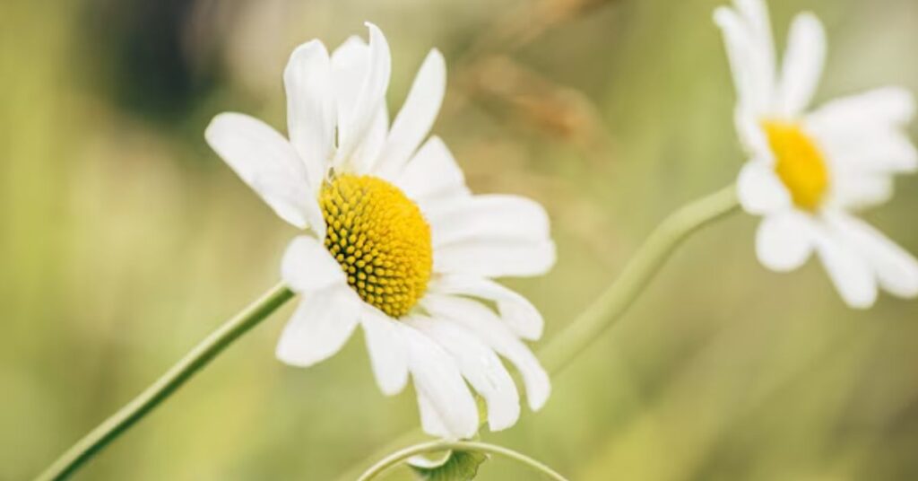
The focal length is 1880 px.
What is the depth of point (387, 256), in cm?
22.0
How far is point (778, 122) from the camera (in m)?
0.316
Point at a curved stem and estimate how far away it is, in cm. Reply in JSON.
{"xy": [636, 276], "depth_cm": 27.0}
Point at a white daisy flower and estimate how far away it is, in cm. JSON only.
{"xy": [393, 237], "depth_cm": 22.2}
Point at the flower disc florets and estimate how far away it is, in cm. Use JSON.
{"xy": [378, 240], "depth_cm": 22.1}
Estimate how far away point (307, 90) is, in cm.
20.5
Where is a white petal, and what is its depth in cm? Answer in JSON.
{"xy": [311, 109], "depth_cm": 20.7}
